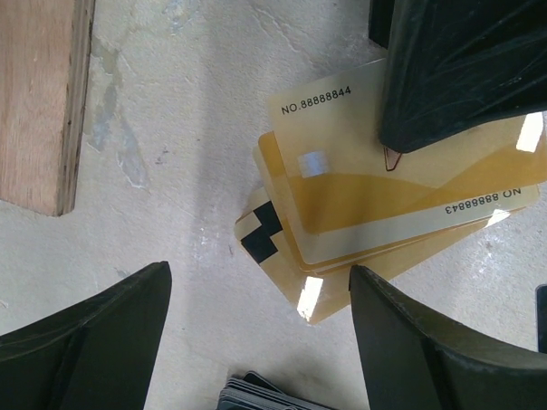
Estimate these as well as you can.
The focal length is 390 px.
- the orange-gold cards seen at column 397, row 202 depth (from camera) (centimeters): 13.9
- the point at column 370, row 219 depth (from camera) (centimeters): 14.3
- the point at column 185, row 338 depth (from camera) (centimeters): 21.5
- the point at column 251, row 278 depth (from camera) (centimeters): 19.5
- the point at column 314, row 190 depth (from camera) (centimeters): 14.4
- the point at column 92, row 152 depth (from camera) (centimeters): 19.3
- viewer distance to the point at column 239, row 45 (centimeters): 16.4
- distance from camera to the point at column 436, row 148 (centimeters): 13.1
